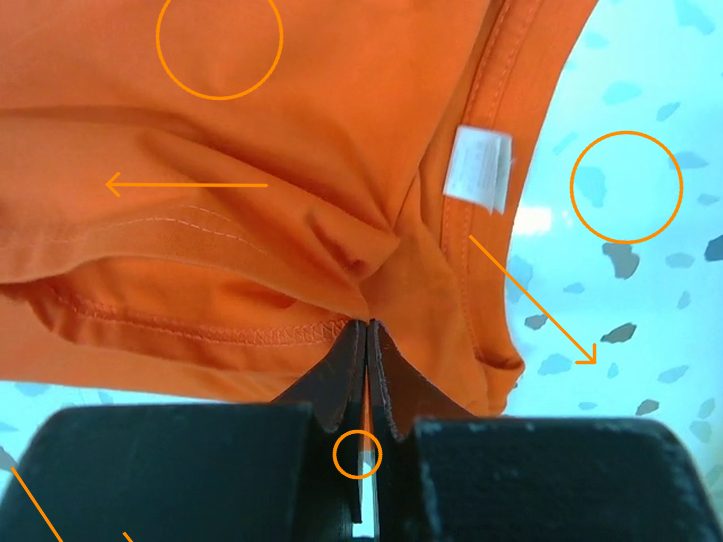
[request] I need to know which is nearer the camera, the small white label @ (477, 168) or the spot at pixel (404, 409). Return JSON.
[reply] {"result": "spot at pixel (404, 409)"}
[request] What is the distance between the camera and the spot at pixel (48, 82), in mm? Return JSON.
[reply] {"result_mm": 151}
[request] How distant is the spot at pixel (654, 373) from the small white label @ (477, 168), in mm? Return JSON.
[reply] {"result_mm": 132}
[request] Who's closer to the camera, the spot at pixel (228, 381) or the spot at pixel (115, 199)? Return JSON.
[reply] {"result": "spot at pixel (115, 199)"}
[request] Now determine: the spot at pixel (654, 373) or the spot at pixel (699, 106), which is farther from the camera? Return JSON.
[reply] {"result": "spot at pixel (654, 373)"}
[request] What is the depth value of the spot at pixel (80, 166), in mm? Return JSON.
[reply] {"result_mm": 144}
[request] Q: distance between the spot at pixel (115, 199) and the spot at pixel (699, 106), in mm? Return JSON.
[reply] {"result_mm": 208}
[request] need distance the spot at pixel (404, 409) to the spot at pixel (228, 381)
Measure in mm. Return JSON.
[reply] {"result_mm": 140}
